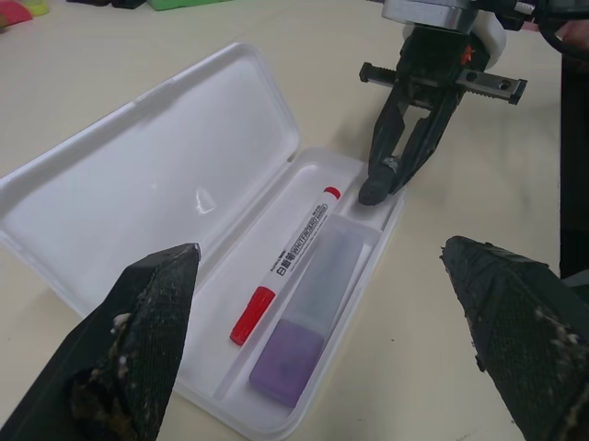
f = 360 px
**I need the actual distance from the red marker at <290, 261> to pixel <155, 186>, not the on-screen one.**
About 0.088 meters.

**I need the actual distance from pixel <510, 331> to pixel <329, 242>, not the on-screen one.**
About 0.165 meters.

**I need the actual distance from pixel <524, 423> to pixel <287, 408>, not the on-screen one.**
About 0.122 meters.

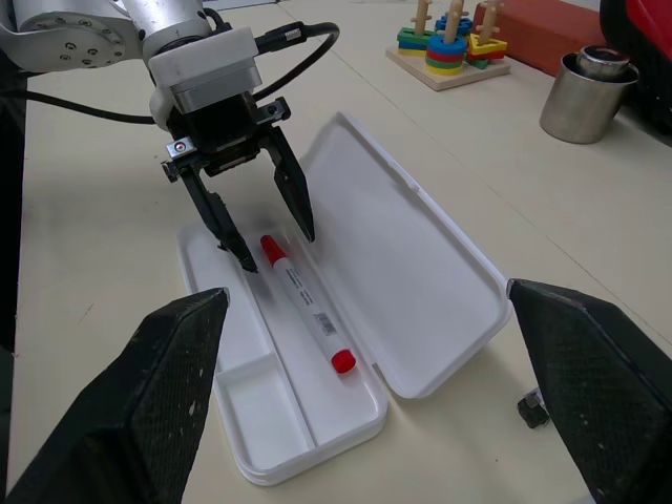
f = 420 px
**I need the actual distance from pixel <480, 173> to the case at <421, 284>, not the on-screen one.**
About 0.212 meters.

**I need the actual distance from pixel <338, 163> to pixel <641, 405>, not the on-screen one.**
About 0.250 meters.

**I need the actual distance from pixel <419, 294> to pixel <324, 467>, not the on-screen one.**
About 0.105 meters.

